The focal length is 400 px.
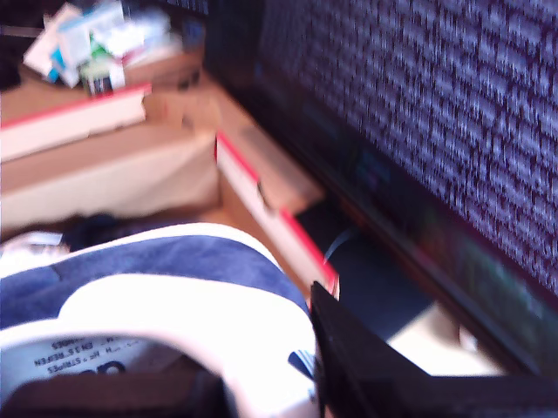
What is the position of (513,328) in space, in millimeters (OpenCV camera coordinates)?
(160, 84, 278)

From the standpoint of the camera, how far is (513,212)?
0.25 meters

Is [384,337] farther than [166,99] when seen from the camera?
No

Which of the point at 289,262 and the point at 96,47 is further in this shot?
the point at 96,47

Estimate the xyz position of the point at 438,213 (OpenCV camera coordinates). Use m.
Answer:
(0.113, 0.004, 0.293)

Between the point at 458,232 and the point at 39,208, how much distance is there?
1.140ft

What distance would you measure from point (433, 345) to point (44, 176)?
16.28 inches

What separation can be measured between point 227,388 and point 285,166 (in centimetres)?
49.3

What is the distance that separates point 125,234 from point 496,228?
30.7 centimetres

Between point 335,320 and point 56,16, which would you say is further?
point 56,16

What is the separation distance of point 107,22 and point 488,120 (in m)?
0.55

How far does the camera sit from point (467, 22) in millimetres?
234

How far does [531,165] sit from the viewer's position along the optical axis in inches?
9.13

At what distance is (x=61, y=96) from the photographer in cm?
59.9

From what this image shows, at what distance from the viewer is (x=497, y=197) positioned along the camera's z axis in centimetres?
25.5

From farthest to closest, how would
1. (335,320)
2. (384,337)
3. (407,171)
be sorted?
(384,337), (407,171), (335,320)

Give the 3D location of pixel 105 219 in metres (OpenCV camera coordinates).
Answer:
(-0.172, 0.010, 0.381)

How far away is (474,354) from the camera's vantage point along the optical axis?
414 mm

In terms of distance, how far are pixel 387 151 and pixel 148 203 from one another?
24.9cm

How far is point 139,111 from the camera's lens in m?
0.55

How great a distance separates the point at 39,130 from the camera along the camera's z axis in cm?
49.6

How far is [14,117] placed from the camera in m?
0.56

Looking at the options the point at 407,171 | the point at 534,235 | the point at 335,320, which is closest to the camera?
the point at 335,320
